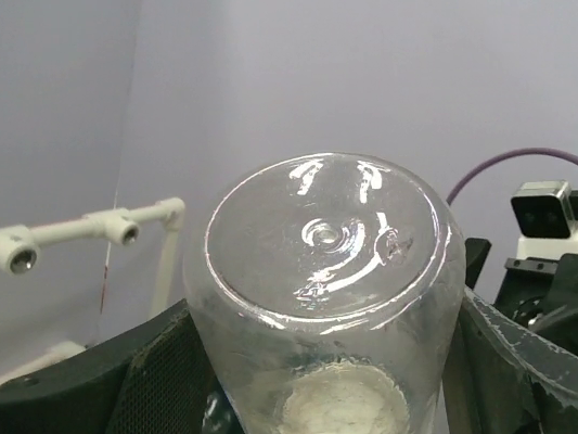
[request] Which has more distance from the camera: the spot at 478,132 or the spot at 41,105?
A. the spot at 41,105
B. the spot at 478,132
[reply] A
[request] does the spot at 385,97 sit closer to the lens than the spot at 184,59 does
A. No
B. Yes
[reply] B
[request] What is the depth value of the spot at 82,249?
A. 96.7 centimeters
B. 168.6 centimeters
[reply] A
[request] Work out how far the spot at 260,30 is from the camera's viewpoint.
A. 140.0 centimeters
B. 78.2 centimeters
[reply] B
[request] How far do you reckon the spot at 184,59 is from the spot at 529,246?
A. 48.6 centimeters
B. 100.7 centimeters
C. 69.9 centimeters
[reply] C
[request] Please report the distance between the lens and the spot at 529,246.
A. 76.2 centimeters
B. 34.9 centimeters
[reply] B
